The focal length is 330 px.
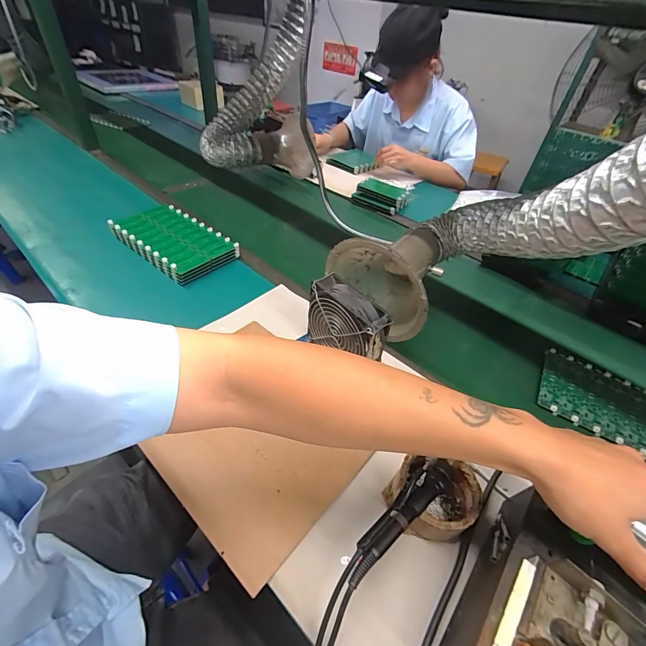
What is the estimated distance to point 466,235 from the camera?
524 mm

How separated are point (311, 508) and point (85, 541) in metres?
0.357

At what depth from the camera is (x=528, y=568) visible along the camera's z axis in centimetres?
27.5

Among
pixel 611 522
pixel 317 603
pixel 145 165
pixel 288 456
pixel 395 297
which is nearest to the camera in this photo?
pixel 611 522

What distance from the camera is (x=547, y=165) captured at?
25.65 inches

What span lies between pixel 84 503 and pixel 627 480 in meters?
0.655

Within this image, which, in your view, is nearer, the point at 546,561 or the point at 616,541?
the point at 616,541

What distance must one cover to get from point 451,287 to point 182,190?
2.449 ft

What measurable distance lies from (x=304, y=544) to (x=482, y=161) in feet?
7.132

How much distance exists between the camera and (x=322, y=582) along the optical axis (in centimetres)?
32.2

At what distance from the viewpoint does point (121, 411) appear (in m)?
0.216

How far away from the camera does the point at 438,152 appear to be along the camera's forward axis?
45.78 inches

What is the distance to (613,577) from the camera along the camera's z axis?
285mm

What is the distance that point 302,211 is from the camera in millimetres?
900

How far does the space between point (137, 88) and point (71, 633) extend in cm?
207.5

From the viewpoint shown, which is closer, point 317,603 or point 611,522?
point 611,522

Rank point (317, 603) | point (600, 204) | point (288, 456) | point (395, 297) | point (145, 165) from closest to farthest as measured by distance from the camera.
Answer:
point (600, 204) < point (317, 603) < point (288, 456) < point (395, 297) < point (145, 165)

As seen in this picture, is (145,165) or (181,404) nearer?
(181,404)

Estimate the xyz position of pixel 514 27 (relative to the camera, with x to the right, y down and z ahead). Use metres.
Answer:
(0.862, -1.325, 1.488)

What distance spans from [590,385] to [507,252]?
268 mm

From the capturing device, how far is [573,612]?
0.260 meters

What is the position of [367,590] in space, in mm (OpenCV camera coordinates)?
(42, 253, 313)

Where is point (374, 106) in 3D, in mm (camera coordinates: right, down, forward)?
(187, -779, 1196)
